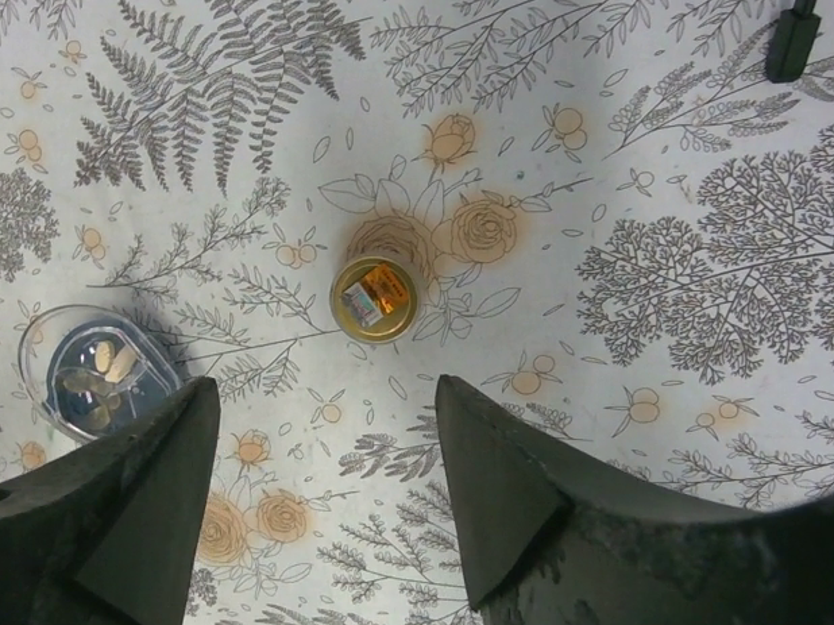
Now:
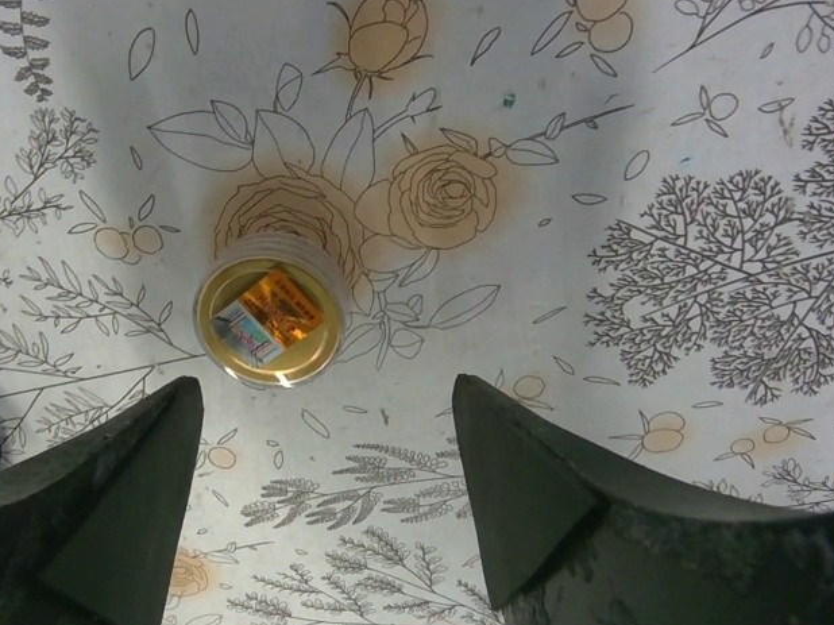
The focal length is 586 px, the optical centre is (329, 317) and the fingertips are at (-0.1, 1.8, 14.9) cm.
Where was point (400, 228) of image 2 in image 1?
[457, 249]
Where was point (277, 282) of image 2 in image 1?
[382, 271]
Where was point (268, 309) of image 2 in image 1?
[375, 288]
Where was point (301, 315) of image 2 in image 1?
[395, 293]
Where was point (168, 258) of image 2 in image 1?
[317, 265]
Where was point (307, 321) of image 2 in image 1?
[398, 298]
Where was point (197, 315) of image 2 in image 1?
[330, 302]
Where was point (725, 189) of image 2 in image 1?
[656, 228]
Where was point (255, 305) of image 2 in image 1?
[368, 284]
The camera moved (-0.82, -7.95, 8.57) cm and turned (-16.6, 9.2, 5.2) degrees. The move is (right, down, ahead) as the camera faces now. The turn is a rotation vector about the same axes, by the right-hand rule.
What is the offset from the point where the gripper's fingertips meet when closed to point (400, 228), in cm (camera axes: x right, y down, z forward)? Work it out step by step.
In image 1: (457, 249)
Lens distortion: small
Without the rotation = (457, 249) rotated by (16.6, -9.2, -5.2) degrees = (352, 61)
Parallax in y = 61 - 228 = -167 px
Pixels from centre = 61 - 317 = -256 px
Depth = (focal length × move down - pixels from centre × move ahead) / parallax = (586 × (-7.95) - (-256) × 8.57) / (-167) = (-4658.7 - (-2193.92)) / (-167) = -2464.78 / (-167) = 14.8 cm
Right of the camera = (x - centre x) × depth / focal length = (400 - 329) × 14.8 / 586 = 1.8 cm
Down from the camera = (y - centre y) × depth / focal length = (228 - 317) × 14.8 / 586 = -2.2 cm
Offset = (right, down, depth) - fingertips = (1.8, -2.2, 14.8) - (-0.1, 1.8, 14.9) = (1.9, -4.0, -0.1) cm
Between the fingers? no
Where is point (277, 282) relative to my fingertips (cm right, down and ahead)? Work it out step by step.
In image 1: (382, 271)
Lens distortion: small
Without the rotation = (382, 271) rotated by (16.6, -9.2, -5.2) degrees = (275, 90)
Parallax in y = 90 - 282 = -192 px
Pixels from centre = 90 - 317 = -227 px
Depth = (focal length × move down - pixels from centre × move ahead) / parallax = (586 × (-7.95) - (-227) × 8.57) / (-192) = (-4658.7 - (-1945.39)) / (-192) = -2713.31 / (-192) = 14.1 cm
Right of the camera = (x - centre x) × depth / focal length = (277 - 329) × 14.1 / 586 = -1.3 cm
Down from the camera = (y - centre y) × depth / focal length = (282 - 317) × 14.1 / 586 = -0.8 cm
Offset = (right, down, depth) - fingertips = (-1.3, -0.8, 14.1) - (-0.1, 1.8, 14.9) = (-1.2, -2.6, -0.8) cm
Between the fingers? no
